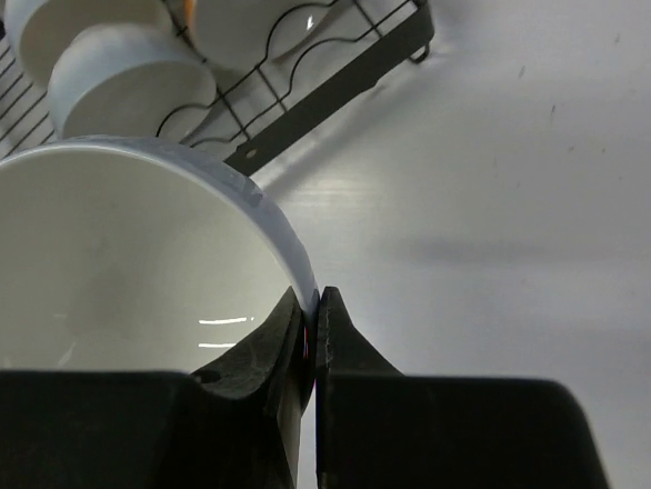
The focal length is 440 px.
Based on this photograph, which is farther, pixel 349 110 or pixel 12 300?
pixel 349 110

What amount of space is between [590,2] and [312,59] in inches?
7.84

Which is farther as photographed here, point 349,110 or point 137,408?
point 349,110

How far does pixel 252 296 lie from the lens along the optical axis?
0.530ft

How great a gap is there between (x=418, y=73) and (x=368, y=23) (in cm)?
5.3

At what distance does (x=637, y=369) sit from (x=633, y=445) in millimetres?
52

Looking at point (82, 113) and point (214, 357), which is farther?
point (82, 113)

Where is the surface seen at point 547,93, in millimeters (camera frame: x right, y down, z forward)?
(157, -107, 304)

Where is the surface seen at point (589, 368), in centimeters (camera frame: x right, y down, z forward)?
(18.3, 8.6, 29.9)

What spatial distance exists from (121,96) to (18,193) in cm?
18.9

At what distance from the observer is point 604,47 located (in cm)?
29.3

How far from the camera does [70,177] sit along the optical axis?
0.131m

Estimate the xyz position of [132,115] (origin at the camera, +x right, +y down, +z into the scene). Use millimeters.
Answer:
(-139, -93, 313)

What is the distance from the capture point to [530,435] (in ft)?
0.099

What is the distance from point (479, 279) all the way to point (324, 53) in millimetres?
207

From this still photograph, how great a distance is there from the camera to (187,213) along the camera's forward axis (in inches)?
5.99

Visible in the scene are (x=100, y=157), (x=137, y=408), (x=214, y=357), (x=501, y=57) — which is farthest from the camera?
(x=501, y=57)

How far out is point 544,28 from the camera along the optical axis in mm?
304

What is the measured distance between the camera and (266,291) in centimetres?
15.8

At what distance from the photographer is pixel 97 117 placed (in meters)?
0.296

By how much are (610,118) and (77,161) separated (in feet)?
1.053

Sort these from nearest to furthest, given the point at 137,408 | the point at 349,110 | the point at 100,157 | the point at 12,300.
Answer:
the point at 137,408 → the point at 100,157 → the point at 12,300 → the point at 349,110

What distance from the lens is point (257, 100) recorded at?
353mm
